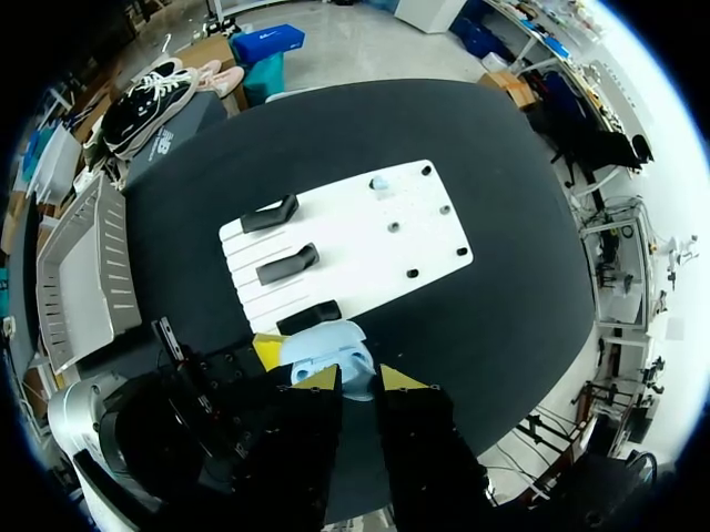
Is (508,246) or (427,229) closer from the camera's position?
(427,229)

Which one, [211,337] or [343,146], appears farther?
[343,146]

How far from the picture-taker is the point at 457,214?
306 millimetres

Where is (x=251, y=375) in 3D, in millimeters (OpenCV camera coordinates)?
(-70, 63, 131)

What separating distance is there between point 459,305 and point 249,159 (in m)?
0.351

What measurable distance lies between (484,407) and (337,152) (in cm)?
45.4

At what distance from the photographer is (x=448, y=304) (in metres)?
0.297

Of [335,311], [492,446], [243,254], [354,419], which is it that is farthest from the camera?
[492,446]

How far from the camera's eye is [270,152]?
26.5 cm

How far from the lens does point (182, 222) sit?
0.242 metres

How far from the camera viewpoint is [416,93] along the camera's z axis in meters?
0.310

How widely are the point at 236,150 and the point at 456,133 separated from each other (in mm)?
347

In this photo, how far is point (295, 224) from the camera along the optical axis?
26.0cm

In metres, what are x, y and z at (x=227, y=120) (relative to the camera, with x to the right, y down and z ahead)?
(-0.202, -0.243, 0.256)

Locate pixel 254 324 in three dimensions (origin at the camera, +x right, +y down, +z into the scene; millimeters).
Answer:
(-122, 53, 248)

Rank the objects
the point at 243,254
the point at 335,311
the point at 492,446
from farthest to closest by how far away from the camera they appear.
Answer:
1. the point at 492,446
2. the point at 243,254
3. the point at 335,311

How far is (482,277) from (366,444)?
29.4 centimetres

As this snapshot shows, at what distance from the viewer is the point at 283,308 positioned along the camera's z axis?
0.835 feet

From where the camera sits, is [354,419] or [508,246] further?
[508,246]

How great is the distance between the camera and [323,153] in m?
0.277

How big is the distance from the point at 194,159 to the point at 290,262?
0.231 m

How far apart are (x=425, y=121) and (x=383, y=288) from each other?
281 millimetres

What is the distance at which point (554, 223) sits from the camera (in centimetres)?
35.4
